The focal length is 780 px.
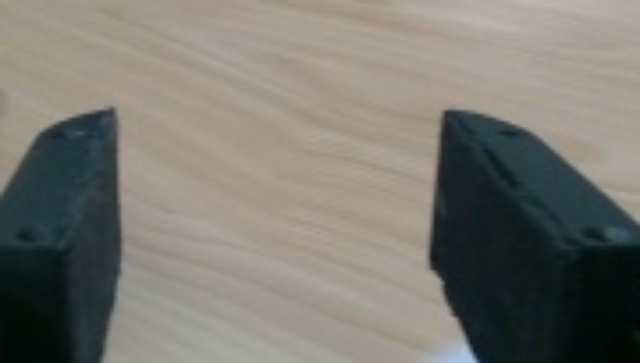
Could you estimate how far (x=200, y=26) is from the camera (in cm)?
37.4

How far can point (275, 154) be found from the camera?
0.976 ft

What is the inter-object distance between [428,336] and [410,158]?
3.03 inches

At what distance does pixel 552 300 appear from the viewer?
0.075 meters

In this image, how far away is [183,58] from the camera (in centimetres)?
35.6

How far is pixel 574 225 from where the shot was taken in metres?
0.075

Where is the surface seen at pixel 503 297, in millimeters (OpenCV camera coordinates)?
(19, 12, 86)

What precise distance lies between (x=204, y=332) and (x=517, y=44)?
180mm

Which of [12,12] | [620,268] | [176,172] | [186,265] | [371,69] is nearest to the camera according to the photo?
[620,268]

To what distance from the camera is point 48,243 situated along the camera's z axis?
0.068 m

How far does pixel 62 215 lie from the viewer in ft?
0.237

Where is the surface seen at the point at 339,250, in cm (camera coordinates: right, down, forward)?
(0.5, 2.2, 25.9)

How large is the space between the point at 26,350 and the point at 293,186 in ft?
0.702

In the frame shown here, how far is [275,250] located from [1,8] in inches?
10.24

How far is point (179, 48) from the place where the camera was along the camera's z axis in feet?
1.187

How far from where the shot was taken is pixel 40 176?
0.080 metres

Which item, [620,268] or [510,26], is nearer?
[620,268]

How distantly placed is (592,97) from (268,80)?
128 mm

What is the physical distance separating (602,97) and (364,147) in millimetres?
89

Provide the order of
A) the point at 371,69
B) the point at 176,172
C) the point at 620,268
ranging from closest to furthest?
the point at 620,268
the point at 176,172
the point at 371,69

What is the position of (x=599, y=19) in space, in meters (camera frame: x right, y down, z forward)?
(0.115, -0.068, 0.336)

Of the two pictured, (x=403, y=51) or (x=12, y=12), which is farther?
(x=12, y=12)

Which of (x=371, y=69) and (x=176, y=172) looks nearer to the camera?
(x=176, y=172)
